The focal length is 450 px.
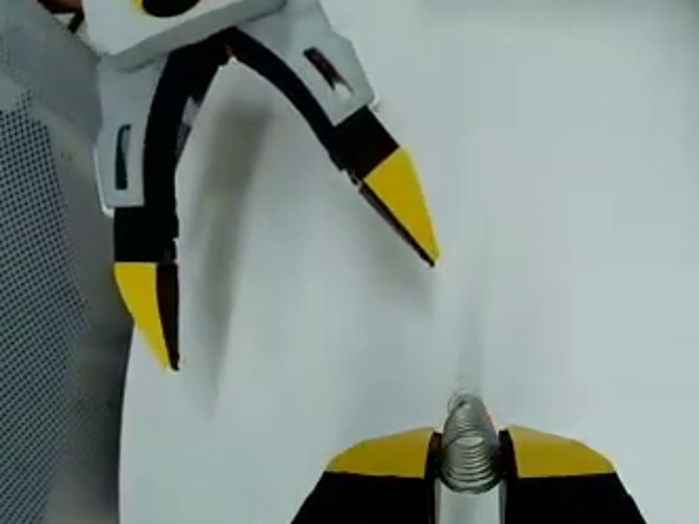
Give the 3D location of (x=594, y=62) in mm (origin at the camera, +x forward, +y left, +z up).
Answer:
(249, -161, 137)

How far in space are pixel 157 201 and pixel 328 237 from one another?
9.6 centimetres

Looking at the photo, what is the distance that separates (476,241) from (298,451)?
0.143 meters

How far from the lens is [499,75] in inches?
10.18

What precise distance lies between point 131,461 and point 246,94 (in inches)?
9.77

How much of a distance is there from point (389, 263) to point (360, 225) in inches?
1.08

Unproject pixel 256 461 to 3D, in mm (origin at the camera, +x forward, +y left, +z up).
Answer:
(215, 53, -103)

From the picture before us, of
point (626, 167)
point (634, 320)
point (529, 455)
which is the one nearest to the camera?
point (529, 455)

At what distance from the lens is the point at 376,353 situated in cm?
22.0

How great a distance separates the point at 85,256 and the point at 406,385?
214 mm

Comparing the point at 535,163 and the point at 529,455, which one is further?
the point at 535,163

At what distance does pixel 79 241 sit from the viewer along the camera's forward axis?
0.252 m

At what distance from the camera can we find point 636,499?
6.59 inches

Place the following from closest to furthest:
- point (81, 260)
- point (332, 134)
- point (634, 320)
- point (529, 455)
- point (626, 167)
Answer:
1. point (529, 455)
2. point (332, 134)
3. point (634, 320)
4. point (626, 167)
5. point (81, 260)

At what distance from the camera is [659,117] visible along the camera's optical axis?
22.7cm

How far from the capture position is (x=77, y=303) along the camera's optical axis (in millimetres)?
252

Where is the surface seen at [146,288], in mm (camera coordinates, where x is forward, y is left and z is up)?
(186, 92, -12)

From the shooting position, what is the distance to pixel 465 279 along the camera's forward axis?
22.2 centimetres

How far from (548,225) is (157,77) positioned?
208 millimetres

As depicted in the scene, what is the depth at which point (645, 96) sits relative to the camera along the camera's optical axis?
0.768 ft

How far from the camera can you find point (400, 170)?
0.175 m

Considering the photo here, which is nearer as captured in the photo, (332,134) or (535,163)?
(332,134)

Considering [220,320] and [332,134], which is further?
[220,320]
